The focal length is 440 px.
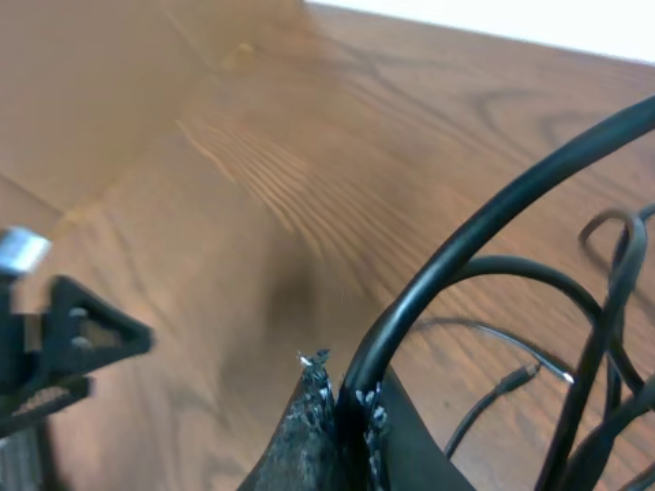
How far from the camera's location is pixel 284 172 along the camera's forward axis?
58.5 cm

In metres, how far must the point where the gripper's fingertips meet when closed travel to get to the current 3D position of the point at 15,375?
0.234

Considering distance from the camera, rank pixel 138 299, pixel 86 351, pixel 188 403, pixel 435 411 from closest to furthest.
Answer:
1. pixel 86 351
2. pixel 435 411
3. pixel 188 403
4. pixel 138 299

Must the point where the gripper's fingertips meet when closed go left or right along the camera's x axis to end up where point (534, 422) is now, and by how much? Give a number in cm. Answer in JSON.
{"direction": "right", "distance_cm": 14.6}

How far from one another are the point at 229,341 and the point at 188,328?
0.232 ft

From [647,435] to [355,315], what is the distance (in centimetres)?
23.6

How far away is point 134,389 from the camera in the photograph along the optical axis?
0.514 m

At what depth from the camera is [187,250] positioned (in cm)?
59.8

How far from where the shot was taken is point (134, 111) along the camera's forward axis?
2.553ft

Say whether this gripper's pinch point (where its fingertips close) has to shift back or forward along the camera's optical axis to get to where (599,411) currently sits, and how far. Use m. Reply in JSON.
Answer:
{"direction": "forward", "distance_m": 0.207}

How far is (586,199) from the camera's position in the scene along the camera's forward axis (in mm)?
374

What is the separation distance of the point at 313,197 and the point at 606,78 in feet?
1.077

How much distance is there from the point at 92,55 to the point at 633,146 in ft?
2.467

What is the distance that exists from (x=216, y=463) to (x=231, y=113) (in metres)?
0.530

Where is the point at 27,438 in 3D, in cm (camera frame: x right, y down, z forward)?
(-35.8, 23.1, 53.0)

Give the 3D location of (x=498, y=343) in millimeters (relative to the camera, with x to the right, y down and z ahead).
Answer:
(136, 77, 349)

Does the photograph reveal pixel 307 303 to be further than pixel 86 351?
Yes

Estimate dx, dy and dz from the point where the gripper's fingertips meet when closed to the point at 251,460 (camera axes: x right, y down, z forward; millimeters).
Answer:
(-69, 159, 303)

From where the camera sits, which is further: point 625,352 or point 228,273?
point 228,273

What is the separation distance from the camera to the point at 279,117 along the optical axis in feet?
2.165

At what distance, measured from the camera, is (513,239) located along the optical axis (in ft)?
1.271

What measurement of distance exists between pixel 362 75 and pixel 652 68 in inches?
13.33

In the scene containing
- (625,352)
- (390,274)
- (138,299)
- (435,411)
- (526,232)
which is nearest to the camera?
(625,352)

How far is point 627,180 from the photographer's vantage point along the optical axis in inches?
14.39

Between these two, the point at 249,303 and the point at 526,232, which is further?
the point at 249,303

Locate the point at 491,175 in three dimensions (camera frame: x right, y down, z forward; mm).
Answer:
(162, -69, 432)

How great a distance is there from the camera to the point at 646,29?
0.395 metres
